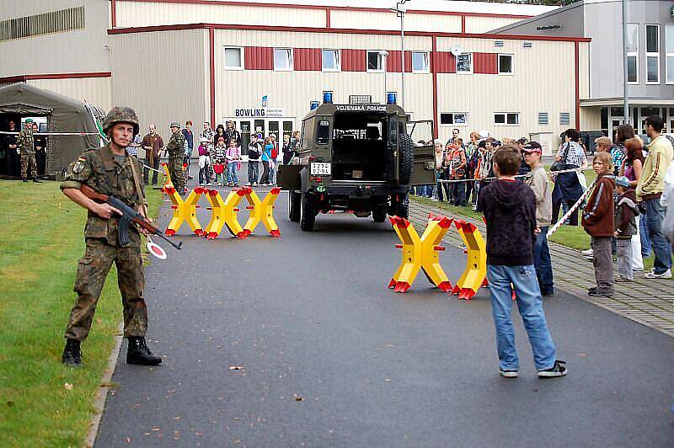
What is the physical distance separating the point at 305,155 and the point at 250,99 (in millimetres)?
31969

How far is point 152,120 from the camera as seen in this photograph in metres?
52.2

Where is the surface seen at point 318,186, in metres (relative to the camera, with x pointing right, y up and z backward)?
(-0.36, 0.72, -19.58)

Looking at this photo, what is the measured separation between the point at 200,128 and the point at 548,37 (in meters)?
20.2

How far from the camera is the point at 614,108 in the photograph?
59.0m

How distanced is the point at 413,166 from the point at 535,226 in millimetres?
12915

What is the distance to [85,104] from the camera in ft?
115

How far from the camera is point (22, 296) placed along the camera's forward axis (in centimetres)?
1123

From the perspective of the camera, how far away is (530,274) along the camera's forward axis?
7.89 meters

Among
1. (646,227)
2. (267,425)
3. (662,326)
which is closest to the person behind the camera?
(267,425)

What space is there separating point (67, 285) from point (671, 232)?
8.41 meters

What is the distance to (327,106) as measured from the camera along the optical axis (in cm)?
2036

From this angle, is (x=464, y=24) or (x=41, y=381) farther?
(x=464, y=24)

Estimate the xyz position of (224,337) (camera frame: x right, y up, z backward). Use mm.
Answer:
(-1028, -1035, -9359)

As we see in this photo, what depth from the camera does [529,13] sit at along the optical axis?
251ft

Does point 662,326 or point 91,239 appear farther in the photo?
point 662,326

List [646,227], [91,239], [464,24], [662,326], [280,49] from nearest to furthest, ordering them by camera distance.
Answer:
[91,239] → [662,326] → [646,227] → [280,49] → [464,24]

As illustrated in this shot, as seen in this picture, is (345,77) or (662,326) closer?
(662,326)

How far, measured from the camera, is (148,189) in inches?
1200

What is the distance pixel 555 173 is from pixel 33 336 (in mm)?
12014

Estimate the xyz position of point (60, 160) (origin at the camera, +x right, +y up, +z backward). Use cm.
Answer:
(-903, 208, -3344)

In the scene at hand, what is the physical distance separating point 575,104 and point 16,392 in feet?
177

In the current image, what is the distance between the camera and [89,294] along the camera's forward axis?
7.69 meters
